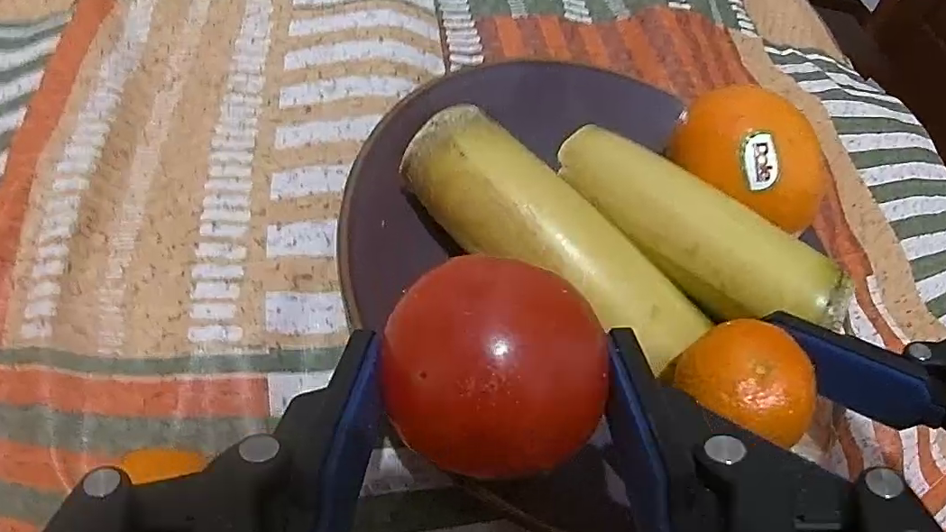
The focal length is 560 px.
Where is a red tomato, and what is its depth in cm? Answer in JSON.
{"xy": [493, 355], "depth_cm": 9.4}
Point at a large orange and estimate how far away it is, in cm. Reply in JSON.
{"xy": [744, 140], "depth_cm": 17.8}
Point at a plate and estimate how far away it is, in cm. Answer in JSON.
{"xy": [388, 242], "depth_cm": 16.3}
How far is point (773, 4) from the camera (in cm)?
37.3
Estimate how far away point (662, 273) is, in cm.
16.5
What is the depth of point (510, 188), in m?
0.16
